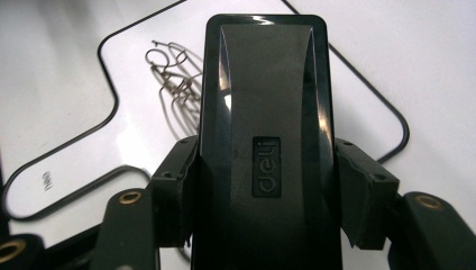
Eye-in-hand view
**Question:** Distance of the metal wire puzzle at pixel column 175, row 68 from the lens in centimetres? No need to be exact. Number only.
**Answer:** 19

